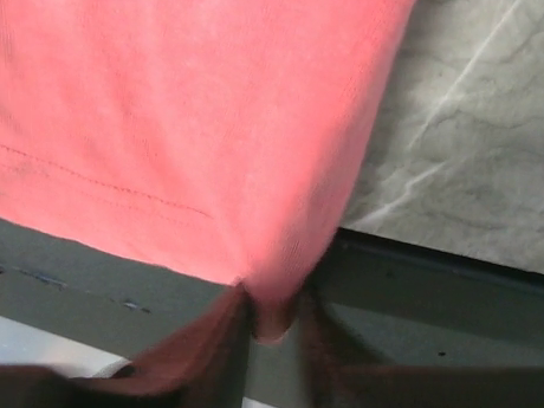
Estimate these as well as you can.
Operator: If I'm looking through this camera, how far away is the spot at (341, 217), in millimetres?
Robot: Estimated at 115 millimetres.
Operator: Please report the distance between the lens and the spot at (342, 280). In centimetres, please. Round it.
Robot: I'd say 14 centimetres.
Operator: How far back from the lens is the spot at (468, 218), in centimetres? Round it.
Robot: Roughly 11 centimetres from the viewpoint.
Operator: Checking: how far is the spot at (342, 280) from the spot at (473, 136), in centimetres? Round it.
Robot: About 6 centimetres, straight-line.
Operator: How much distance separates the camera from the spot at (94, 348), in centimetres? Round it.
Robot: It's roughly 24 centimetres from the lens.
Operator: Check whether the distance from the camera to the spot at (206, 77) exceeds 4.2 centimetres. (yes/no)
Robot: yes
